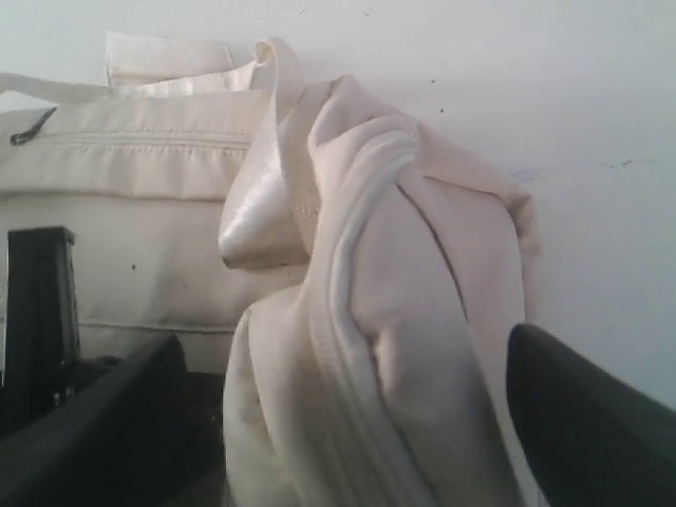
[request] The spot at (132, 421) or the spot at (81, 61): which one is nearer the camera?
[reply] the spot at (132, 421)
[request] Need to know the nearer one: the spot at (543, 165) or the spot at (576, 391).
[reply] the spot at (576, 391)
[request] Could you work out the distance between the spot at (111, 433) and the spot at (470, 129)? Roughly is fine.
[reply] 11 inches
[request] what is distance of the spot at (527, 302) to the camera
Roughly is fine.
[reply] 11 inches
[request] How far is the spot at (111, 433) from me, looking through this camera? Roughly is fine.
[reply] 3 inches
